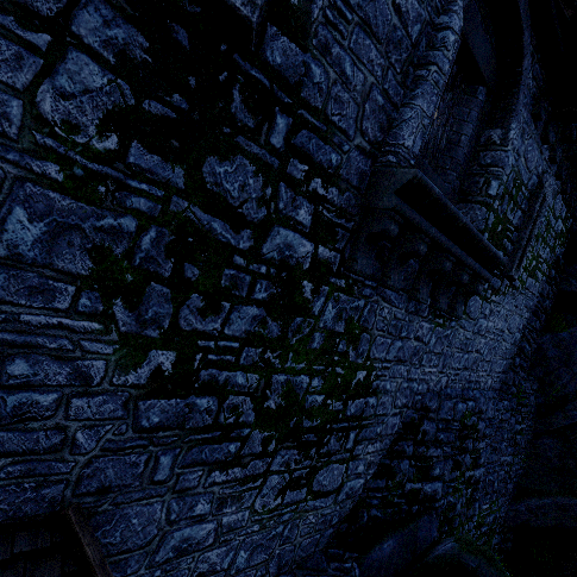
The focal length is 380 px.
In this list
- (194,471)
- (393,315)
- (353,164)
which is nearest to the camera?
(194,471)

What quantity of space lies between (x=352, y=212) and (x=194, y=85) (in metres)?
2.46

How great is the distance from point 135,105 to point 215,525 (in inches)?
181

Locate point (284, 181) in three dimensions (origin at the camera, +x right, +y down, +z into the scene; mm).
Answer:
(-43, -1093, 3910)

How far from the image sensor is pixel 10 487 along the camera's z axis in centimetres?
282

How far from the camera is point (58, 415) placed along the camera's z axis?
2.93m

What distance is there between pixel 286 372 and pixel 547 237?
10.3 meters

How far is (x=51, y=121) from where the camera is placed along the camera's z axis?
95.3 inches

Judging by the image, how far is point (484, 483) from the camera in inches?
452

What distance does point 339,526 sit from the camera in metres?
6.89

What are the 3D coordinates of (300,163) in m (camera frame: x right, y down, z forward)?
(0.12, -1.30, 3.99)

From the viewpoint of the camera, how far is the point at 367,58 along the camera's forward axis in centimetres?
427

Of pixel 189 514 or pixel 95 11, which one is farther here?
pixel 189 514

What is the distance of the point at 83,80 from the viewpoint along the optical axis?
2486 millimetres

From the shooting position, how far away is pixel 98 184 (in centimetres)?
271

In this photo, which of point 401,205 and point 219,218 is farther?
point 401,205

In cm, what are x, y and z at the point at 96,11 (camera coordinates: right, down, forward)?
(-125, -180, 244)

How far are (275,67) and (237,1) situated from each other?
64 centimetres

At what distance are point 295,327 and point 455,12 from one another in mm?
4472

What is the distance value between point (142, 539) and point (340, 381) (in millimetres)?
3142

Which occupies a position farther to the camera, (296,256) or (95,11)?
(296,256)

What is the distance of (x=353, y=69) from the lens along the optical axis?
164 inches

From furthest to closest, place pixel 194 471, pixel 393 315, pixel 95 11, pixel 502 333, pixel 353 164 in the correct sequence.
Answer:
pixel 502 333 → pixel 393 315 → pixel 353 164 → pixel 194 471 → pixel 95 11
